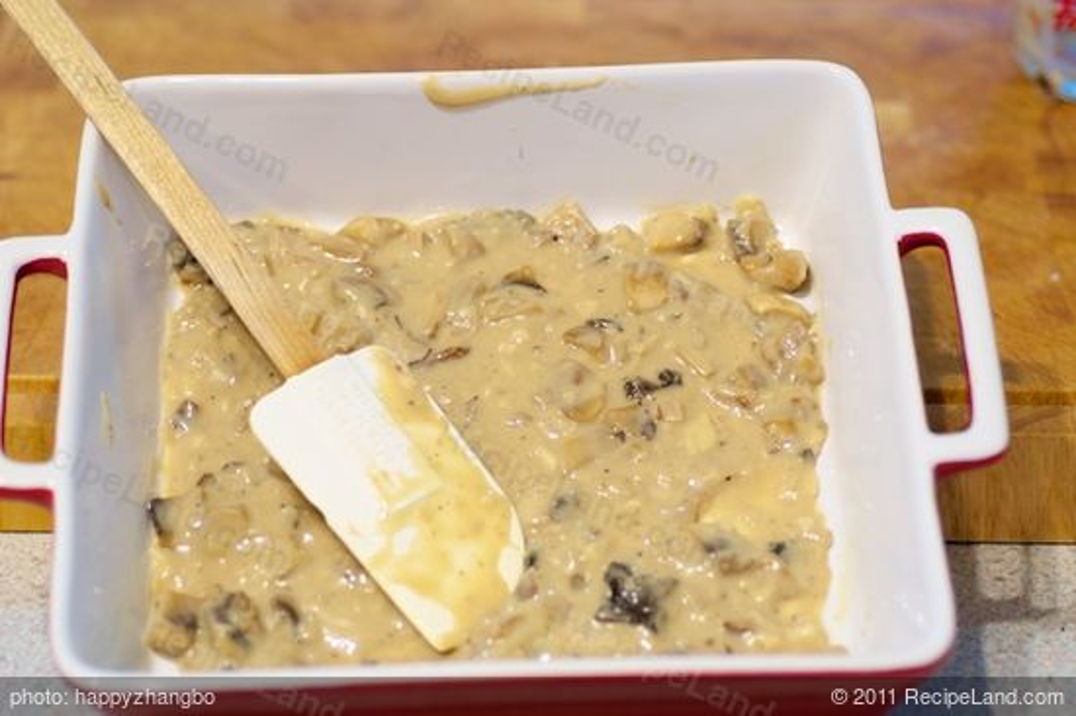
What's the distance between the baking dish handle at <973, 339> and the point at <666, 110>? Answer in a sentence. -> A string stretched from the baking dish handle at <973, 339> to the point at <666, 110> would measure 14.5 cm.
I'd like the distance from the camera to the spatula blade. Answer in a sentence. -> From the viewpoint of this photo, the spatula blade is 61.7 cm away.
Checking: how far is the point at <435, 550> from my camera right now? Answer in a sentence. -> From the viewpoint of this photo, the point at <435, 550> is 61.0 cm away.
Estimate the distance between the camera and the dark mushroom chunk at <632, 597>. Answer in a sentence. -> The distance from the camera to the dark mushroom chunk at <632, 597> is 60.6 cm.
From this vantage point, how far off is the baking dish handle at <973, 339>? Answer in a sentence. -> Relative to the camera, the baking dish handle at <973, 339> sits at a depth of 60.0 cm.
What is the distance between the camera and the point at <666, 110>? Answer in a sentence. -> The distance from the camera to the point at <666, 110> comes out to 69.5 cm.
